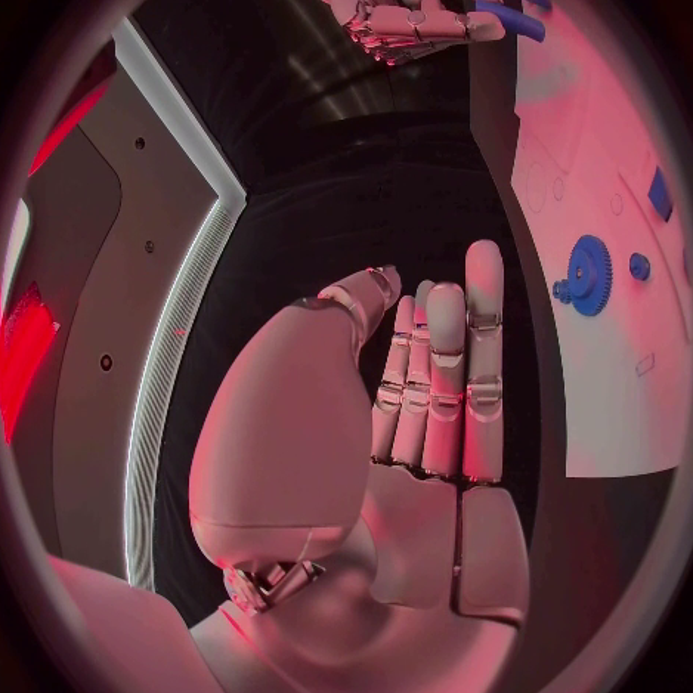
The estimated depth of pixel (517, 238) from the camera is 27.1cm.
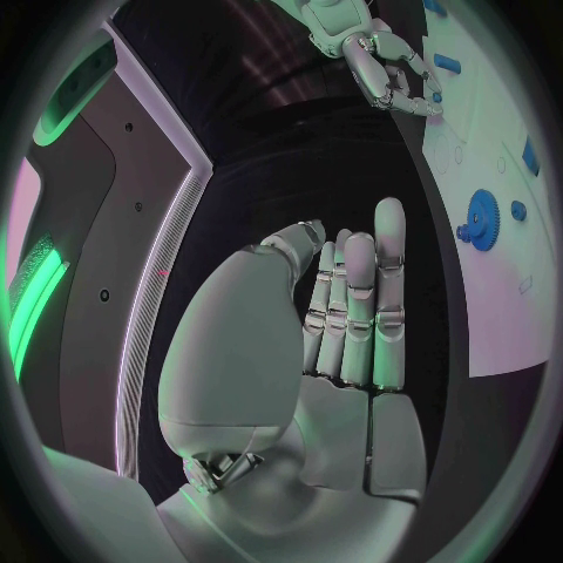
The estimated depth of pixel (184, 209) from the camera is 135.8cm.
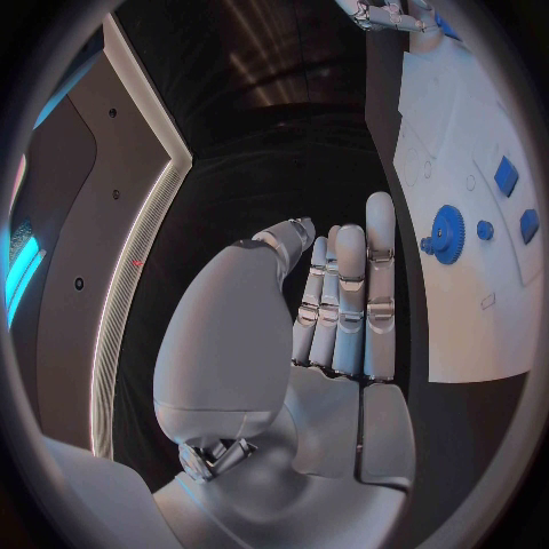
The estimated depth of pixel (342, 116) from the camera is 90.9cm.
